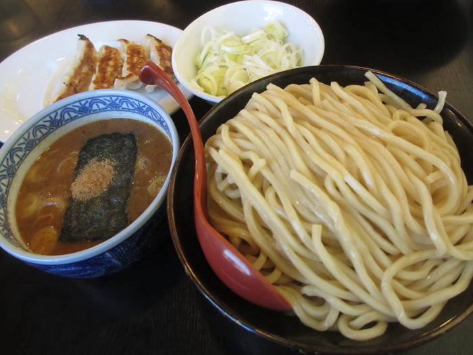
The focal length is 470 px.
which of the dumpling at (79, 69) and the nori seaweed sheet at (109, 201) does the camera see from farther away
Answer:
dumpling
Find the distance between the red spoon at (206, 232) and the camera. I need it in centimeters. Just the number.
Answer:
23
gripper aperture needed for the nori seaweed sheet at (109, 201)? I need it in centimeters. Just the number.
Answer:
4
